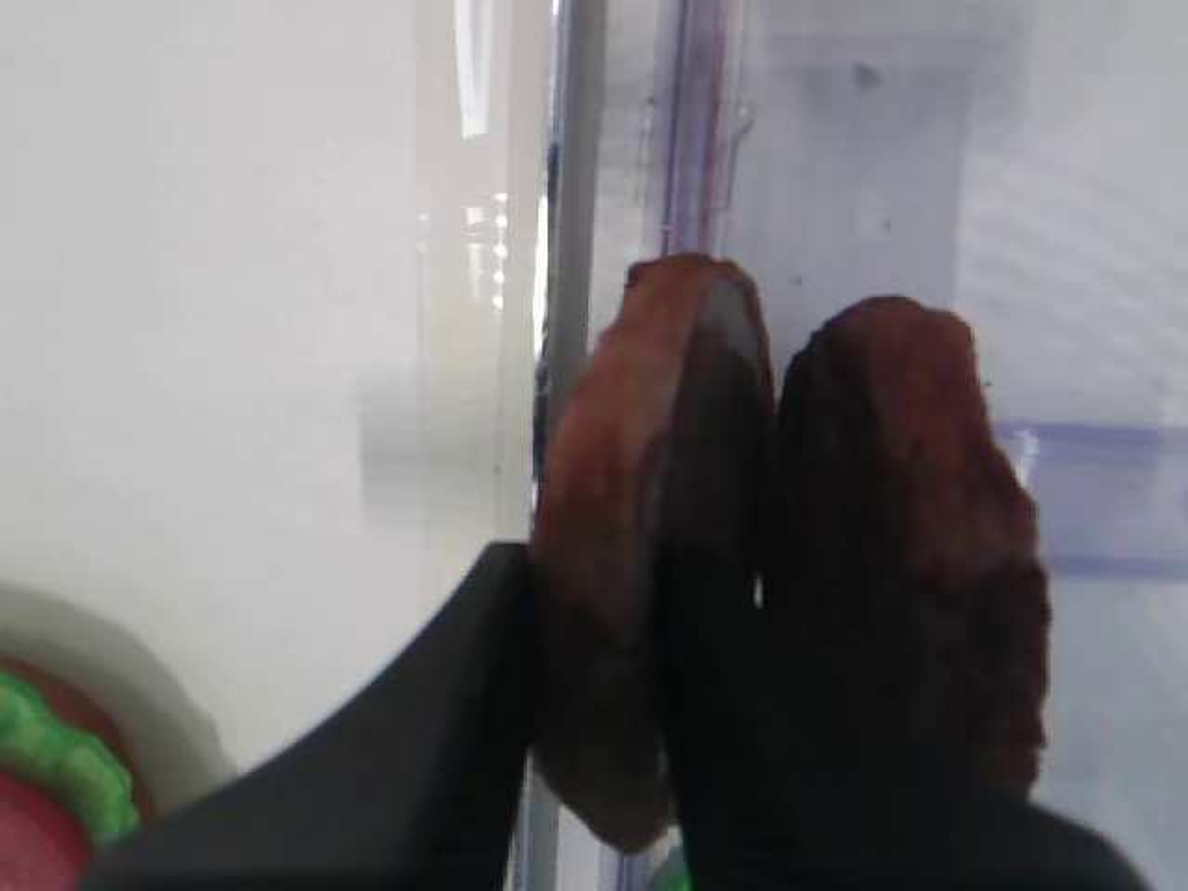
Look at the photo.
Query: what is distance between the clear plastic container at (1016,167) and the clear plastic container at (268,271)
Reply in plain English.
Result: It's about 0.150 m.
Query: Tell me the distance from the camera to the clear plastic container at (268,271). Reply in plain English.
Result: Somewhere near 0.181 m.
